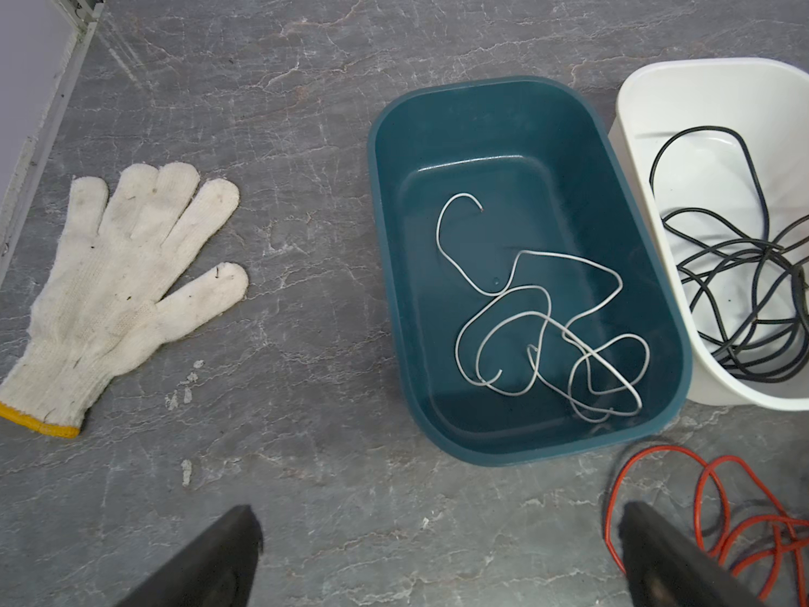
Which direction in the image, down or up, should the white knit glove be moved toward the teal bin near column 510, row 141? up
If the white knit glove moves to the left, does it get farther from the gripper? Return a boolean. true
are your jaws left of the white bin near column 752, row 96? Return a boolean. true
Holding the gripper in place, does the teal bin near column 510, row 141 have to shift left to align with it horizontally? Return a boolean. true
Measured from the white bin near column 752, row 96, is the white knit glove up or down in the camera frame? down
